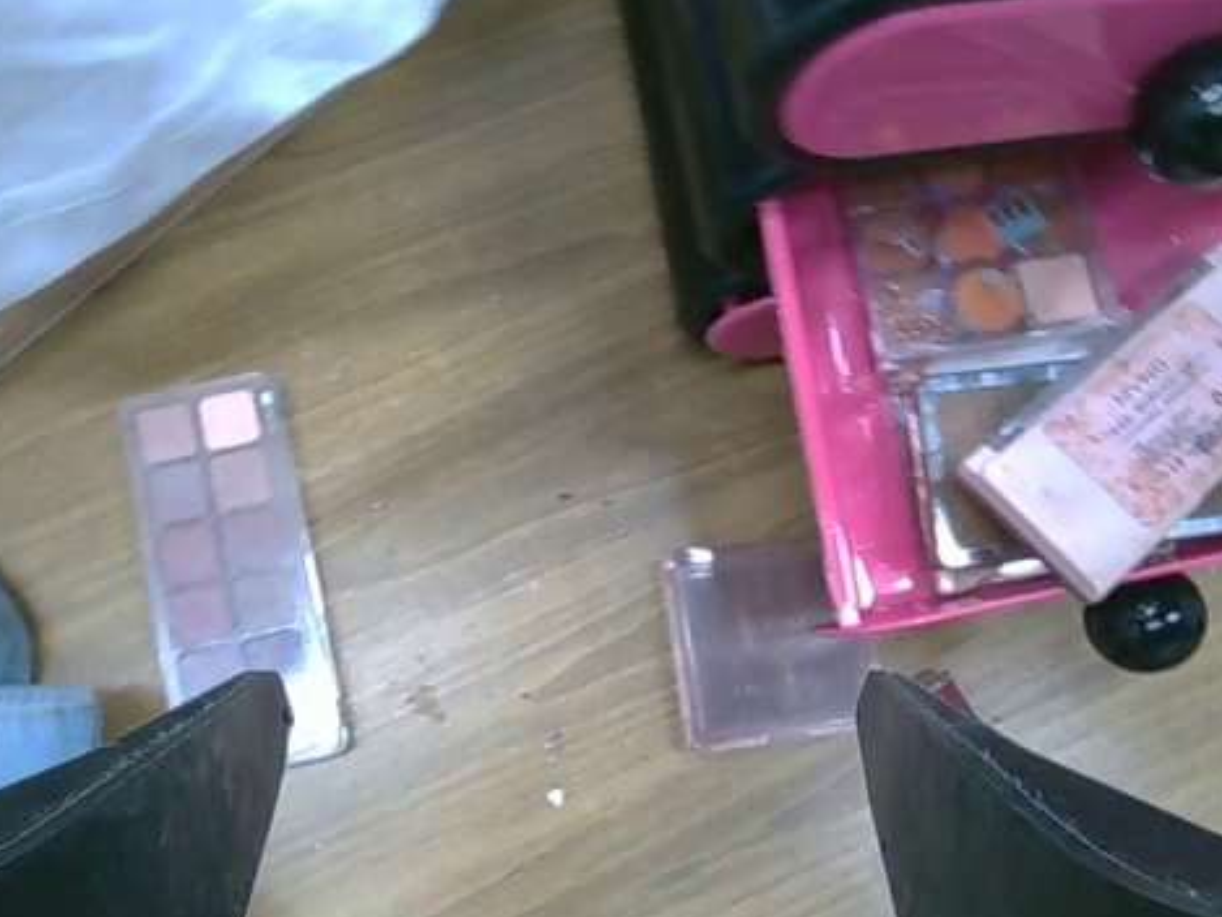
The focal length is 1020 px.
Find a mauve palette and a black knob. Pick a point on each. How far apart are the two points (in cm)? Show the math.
Mauve palette: at (217, 483), depth ≈ 34.1 cm
Black knob: at (1212, 105), depth ≈ 20.7 cm
Gap in the image plane ≈ 26.4 cm
Depth gap = 34.1 - 20.7 = 13.4 cm
Distance = sqrt(gap in the image plane^2 + depth gap^2) = sqrt(26.4^2 + 13.4^2) = 29.6 cm
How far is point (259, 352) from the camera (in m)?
0.35
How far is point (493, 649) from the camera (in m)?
0.34
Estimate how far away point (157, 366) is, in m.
0.35
